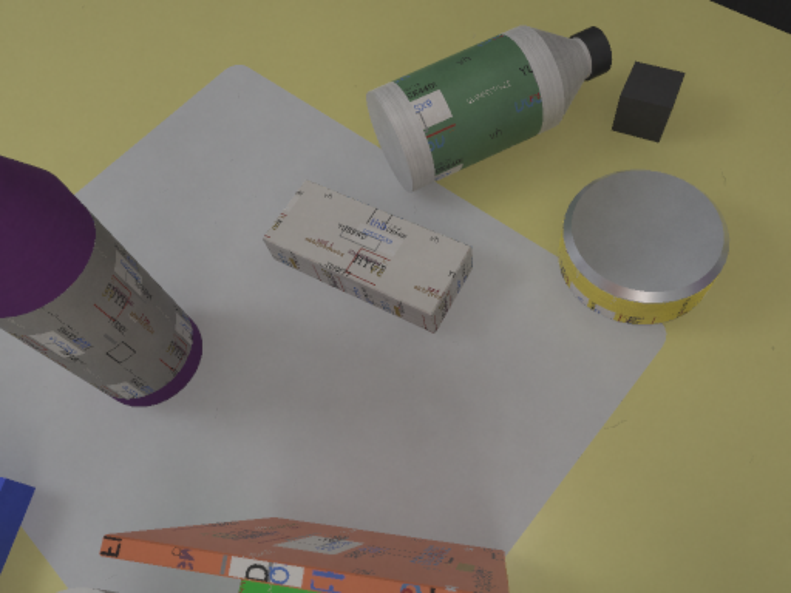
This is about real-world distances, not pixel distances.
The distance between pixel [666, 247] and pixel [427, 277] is 13 cm.
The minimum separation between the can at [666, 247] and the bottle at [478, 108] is 5 cm.
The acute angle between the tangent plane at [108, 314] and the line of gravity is 0°.
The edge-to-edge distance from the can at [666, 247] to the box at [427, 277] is 5 cm.
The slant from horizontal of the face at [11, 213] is 65°.
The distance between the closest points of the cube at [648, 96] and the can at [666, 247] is 5 cm.
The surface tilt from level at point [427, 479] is 0°.
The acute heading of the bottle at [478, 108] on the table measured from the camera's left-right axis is 25°.
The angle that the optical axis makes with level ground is 61°.
